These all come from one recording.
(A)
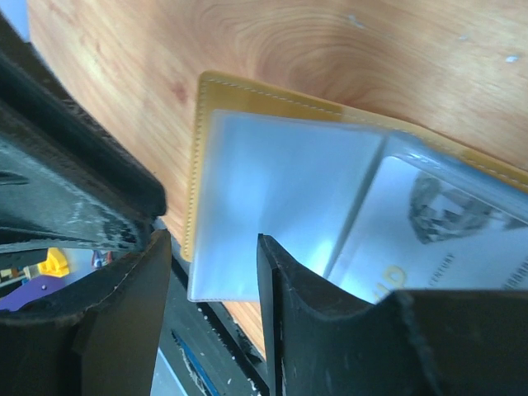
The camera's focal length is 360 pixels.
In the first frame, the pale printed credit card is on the right.
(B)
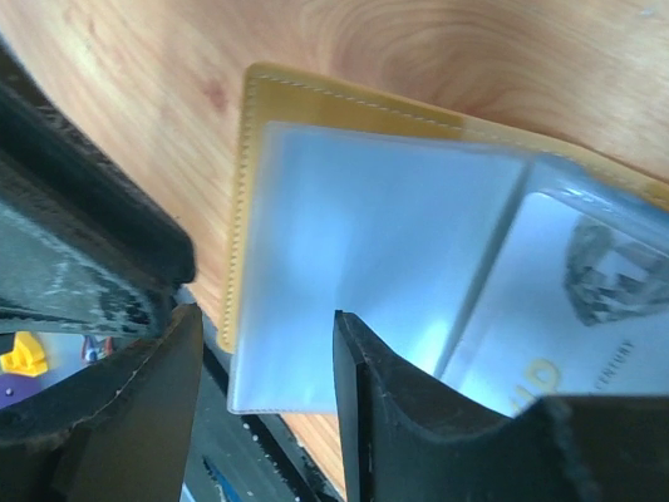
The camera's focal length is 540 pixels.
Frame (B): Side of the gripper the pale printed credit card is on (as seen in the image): right
